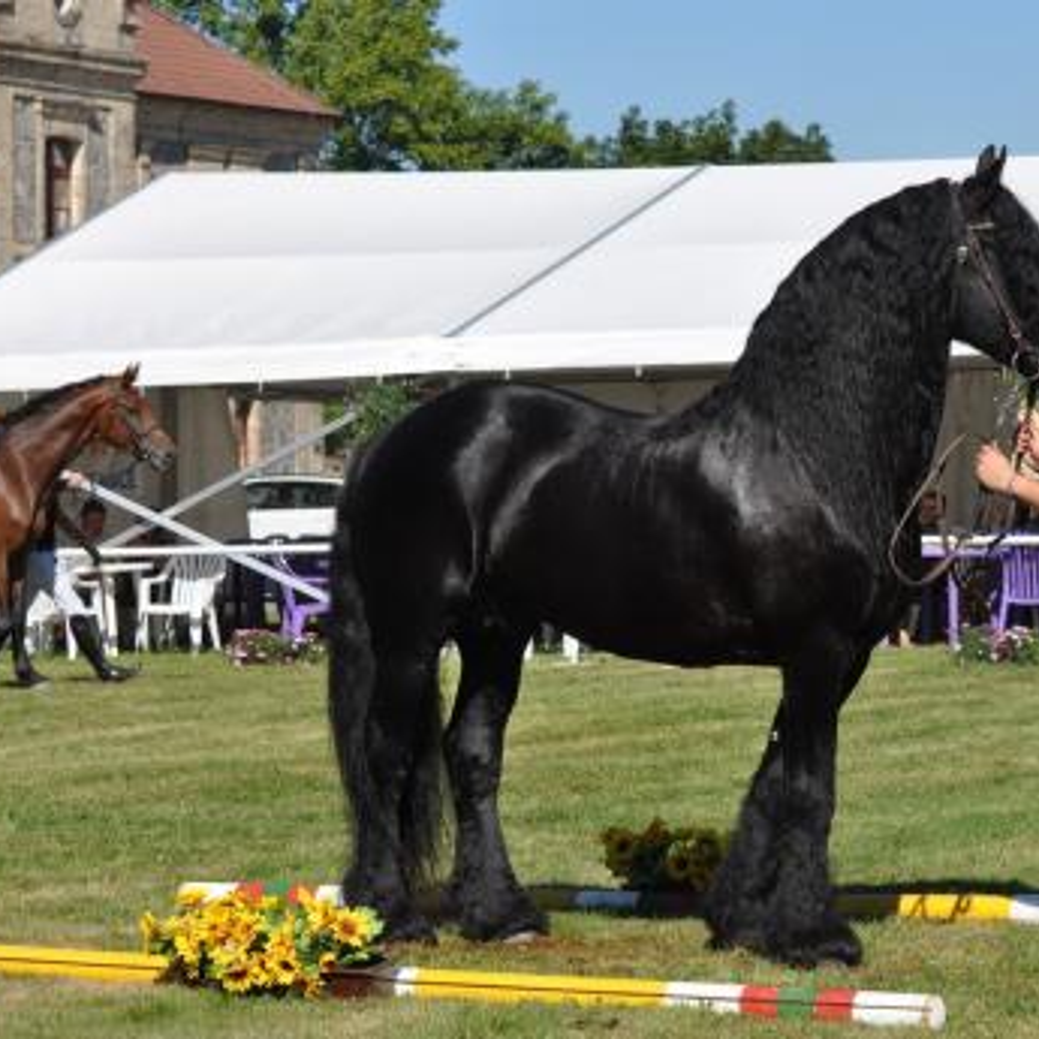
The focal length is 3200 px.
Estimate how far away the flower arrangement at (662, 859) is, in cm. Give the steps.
Opposite edges: (598, 843), (726, 847)
Real size ≈ 38.4 cm
Size in pixels = √((726 − 598)² + (847 − 843)²) = 128 px
Depth = focal length × real size / size in pixels = 3200 × 38.4 / 128 = 960.0 cm
